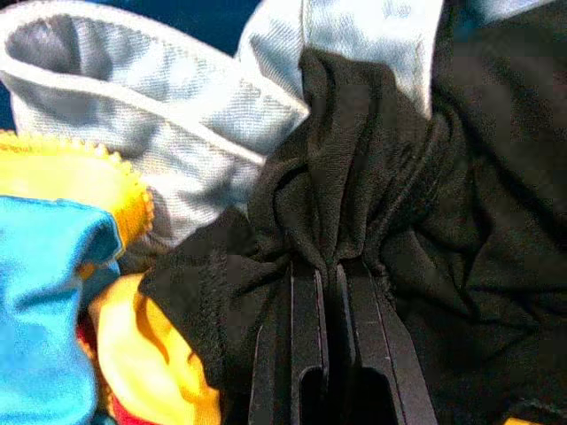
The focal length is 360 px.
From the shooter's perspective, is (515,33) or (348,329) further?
(515,33)

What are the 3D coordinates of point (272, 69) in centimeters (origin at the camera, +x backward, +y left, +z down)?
(-10.7, 0.3, -4.2)

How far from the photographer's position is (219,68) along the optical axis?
0.098m

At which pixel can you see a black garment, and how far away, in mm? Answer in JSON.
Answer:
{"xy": [354, 177], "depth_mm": 98}

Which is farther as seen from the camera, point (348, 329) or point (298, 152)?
point (298, 152)

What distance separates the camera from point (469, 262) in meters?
0.114

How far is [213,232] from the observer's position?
107 mm

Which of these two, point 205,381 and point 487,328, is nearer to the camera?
point 205,381

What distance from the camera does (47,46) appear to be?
94 mm

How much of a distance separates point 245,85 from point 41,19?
0.054 meters

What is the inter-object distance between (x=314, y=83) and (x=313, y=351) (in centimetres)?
7.2

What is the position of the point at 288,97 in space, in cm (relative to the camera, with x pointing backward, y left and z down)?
(-10.3, -0.2, -3.2)

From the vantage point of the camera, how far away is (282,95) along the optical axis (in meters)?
0.102

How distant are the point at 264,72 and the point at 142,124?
3.9 cm

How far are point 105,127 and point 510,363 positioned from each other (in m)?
0.146

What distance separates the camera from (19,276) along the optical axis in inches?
3.39

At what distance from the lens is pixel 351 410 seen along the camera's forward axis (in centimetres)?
7.0

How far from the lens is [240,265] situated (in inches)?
3.87
